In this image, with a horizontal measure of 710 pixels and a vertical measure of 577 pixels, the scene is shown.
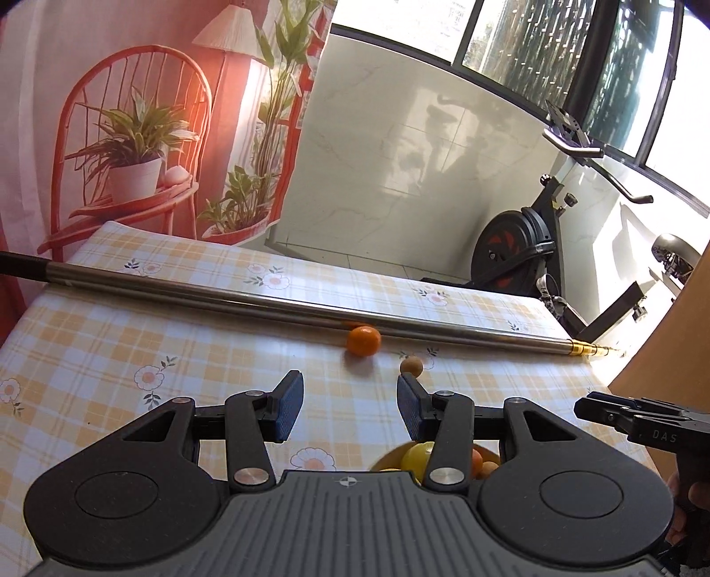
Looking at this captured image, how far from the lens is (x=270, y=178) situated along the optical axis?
106.7cm

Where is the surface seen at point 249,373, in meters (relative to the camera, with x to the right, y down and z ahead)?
(-0.102, 0.074, 0.322)

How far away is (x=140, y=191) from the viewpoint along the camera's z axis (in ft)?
1.908

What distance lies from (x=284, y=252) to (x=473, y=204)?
943 mm

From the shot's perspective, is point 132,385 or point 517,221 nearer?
point 132,385

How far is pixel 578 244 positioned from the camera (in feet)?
3.939

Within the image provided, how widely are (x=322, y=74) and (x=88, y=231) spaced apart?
1041mm

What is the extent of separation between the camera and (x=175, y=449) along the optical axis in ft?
0.209

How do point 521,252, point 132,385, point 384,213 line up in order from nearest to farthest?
point 132,385, point 521,252, point 384,213

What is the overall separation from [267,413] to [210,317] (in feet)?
0.978

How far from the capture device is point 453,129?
50.62 inches

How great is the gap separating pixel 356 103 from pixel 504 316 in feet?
3.486

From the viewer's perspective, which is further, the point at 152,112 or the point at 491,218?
the point at 491,218

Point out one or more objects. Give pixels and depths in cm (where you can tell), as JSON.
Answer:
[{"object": "wooden panel", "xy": [692, 319]}, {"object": "long metal pole", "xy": [266, 299], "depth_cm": 37.9}, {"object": "small brown round fruit", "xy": [410, 366]}, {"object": "exercise bike", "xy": [523, 248], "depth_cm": 120.3}, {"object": "yellow fruit", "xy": [417, 455], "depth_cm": 24.9}, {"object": "small orange mandarin", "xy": [363, 340], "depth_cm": 37.6}]

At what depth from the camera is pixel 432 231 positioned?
159.5cm

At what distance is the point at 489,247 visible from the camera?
1.420 m

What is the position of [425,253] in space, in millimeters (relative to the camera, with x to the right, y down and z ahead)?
(389, -243, 1665)

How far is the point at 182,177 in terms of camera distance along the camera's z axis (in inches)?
27.13
